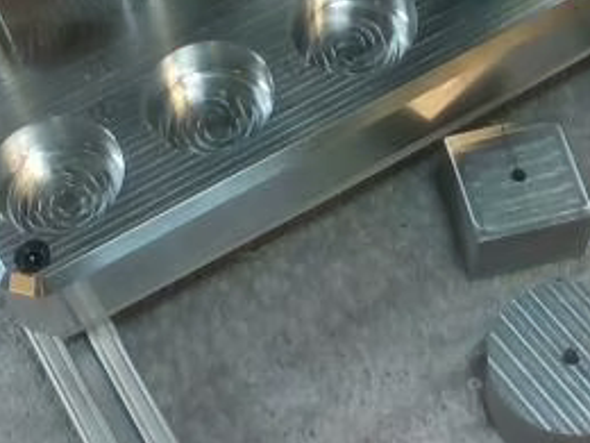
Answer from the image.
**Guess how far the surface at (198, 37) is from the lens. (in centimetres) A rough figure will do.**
The camera is 44 cm from the surface at (198, 37).

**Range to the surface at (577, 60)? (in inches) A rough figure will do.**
Maybe 18 in.

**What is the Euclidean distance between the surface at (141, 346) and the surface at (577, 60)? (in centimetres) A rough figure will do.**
Somewhere around 17 cm.

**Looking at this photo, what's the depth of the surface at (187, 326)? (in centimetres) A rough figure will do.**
Roughly 45 cm.

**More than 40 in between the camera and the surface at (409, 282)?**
No.

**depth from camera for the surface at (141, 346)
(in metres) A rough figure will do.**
Approximately 0.45 m.

